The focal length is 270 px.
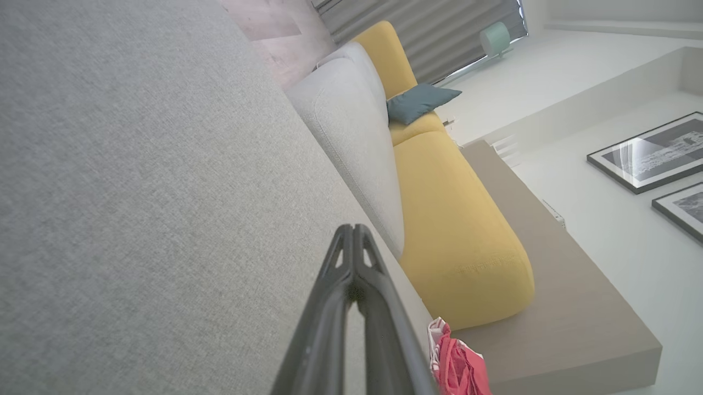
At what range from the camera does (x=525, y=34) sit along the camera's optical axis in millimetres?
3155

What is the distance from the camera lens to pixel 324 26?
10.494 ft

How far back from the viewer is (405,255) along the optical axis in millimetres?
917

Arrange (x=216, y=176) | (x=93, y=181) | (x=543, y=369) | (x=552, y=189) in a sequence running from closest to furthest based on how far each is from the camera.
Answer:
(x=93, y=181) → (x=216, y=176) → (x=543, y=369) → (x=552, y=189)

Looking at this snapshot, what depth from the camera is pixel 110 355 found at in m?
0.123

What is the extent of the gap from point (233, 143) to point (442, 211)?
2.914ft

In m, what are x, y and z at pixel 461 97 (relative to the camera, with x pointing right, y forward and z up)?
(1.099, 2.677, 1.126)

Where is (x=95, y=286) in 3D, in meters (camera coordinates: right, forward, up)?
(-0.125, 0.126, -0.038)

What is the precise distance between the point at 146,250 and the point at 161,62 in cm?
16.0

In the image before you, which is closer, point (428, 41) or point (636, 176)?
point (636, 176)

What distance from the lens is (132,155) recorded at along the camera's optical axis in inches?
6.34

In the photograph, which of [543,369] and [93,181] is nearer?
[93,181]

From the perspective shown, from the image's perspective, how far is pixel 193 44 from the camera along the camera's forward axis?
0.257 meters

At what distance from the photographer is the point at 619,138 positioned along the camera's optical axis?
159.0 centimetres

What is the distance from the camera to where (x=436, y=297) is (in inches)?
33.00

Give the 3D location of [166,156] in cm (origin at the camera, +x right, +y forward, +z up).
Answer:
(-12.7, 18.1, 3.6)

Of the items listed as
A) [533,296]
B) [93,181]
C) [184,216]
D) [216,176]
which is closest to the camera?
[93,181]

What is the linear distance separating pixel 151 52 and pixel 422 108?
1.849 meters

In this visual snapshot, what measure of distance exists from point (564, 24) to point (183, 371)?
4.064 m

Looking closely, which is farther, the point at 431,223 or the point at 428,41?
the point at 428,41

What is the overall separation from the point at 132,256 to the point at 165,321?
4.1 centimetres

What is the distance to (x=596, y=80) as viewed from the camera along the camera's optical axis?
1695 millimetres

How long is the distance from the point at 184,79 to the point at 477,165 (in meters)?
1.751
